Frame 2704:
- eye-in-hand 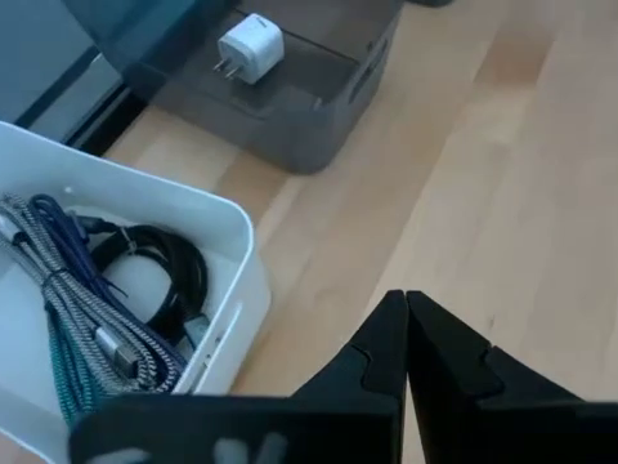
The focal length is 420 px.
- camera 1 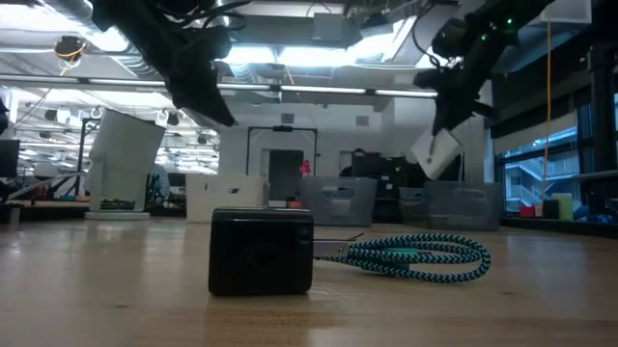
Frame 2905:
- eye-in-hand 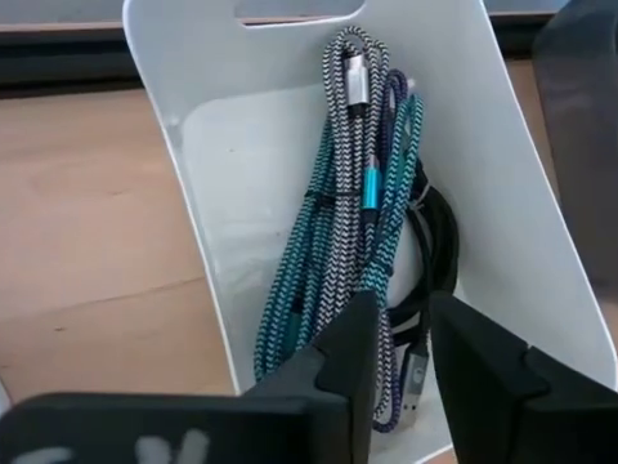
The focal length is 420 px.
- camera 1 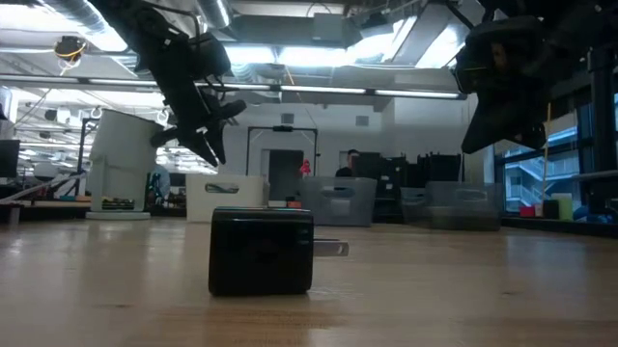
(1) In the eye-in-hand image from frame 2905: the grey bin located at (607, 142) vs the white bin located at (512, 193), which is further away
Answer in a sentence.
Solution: I'd go with the grey bin.
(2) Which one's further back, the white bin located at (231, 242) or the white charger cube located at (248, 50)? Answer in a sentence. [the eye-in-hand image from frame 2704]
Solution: My answer is the white charger cube.
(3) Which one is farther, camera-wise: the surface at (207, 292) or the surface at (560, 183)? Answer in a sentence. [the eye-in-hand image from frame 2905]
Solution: I think the surface at (560, 183).
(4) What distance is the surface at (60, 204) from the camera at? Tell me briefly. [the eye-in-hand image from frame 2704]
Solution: About 296 millimeters from the camera.
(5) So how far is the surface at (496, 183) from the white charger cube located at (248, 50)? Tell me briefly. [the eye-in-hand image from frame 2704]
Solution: Looks like 203 millimeters.
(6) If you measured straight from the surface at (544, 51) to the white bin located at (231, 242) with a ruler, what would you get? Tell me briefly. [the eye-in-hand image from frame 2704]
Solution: Roughly 305 millimeters in a straight line.
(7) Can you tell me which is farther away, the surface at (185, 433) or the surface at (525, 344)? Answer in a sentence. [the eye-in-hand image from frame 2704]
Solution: That's the surface at (525, 344).
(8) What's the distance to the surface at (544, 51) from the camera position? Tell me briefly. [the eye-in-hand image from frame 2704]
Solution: About 336 millimeters.
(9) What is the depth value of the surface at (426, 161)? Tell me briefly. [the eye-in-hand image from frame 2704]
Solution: Somewhere near 299 millimeters.
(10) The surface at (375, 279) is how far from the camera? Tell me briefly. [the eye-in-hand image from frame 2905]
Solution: Roughly 156 millimeters from the viewpoint.
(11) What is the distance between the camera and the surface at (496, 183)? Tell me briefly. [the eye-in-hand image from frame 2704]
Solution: 282 millimeters, roughly.
